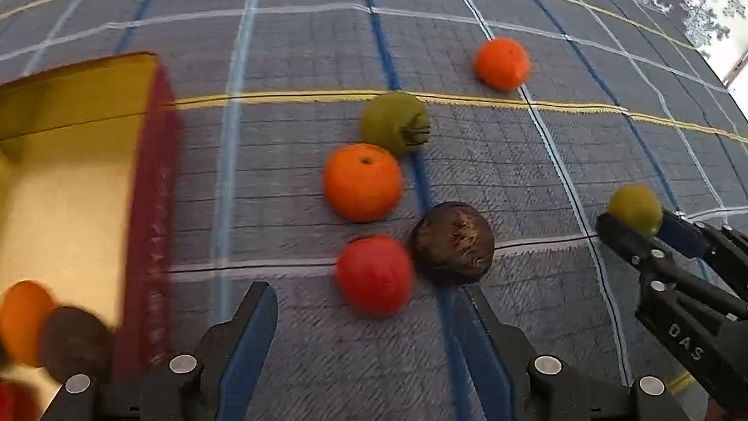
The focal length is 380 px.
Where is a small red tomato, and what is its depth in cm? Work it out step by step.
Position in the image: (373, 270)
Edges: (362, 238), (388, 316)
Apparent size = √((388 − 362)² + (316 − 238)²) = 82 px
True size ≈ 3.4 cm
Distance = focal length × true size / apparent size = 380 × 3.4 / 82 = 15.8 cm
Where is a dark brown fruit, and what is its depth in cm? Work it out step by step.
Position in the image: (452, 246)
Edges: (409, 243), (494, 243)
Apparent size = 494 − 409 = 85 px
True size ≈ 3.9 cm
Distance = focal length × true size / apparent size = 380 × 3.9 / 85 = 17.4 cm
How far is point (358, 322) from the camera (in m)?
0.158
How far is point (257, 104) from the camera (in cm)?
21.9
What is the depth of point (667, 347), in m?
0.107
